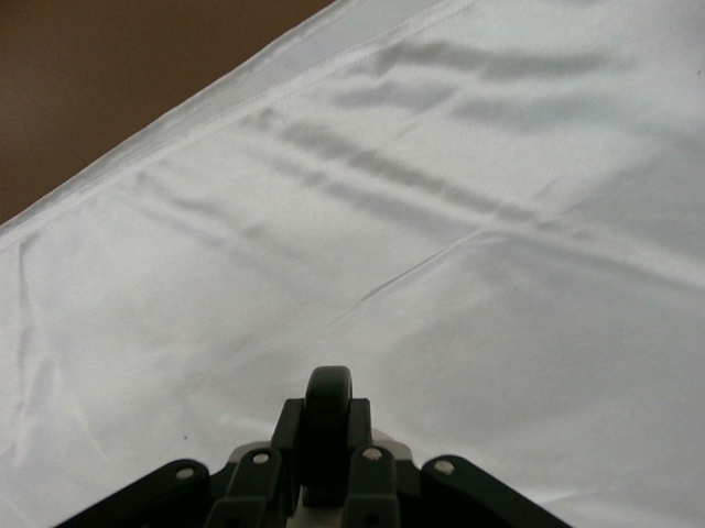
What's the depth to the surface at x=205, y=455? Use cm.
Answer: 33.8 cm.
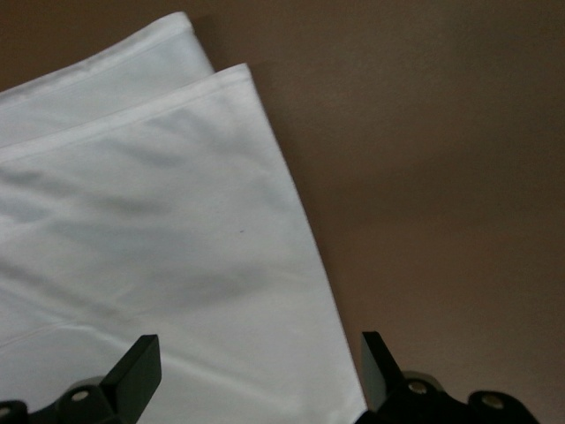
What's the depth to the surface at x=354, y=302? Use cm.
Answer: 24.0 cm.
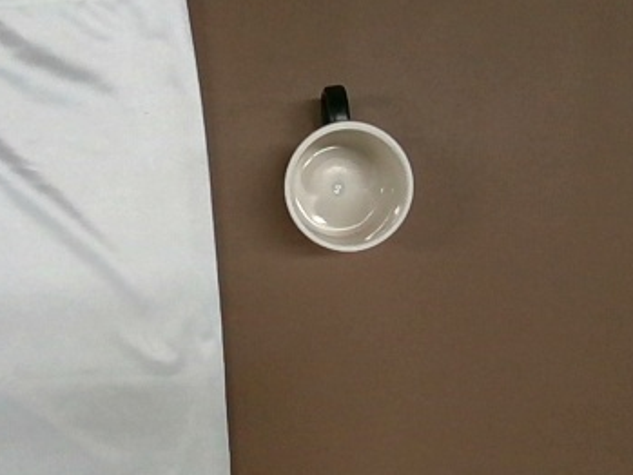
What's the depth to the surface at x=331, y=397? Use cm.
Answer: 57.9 cm.
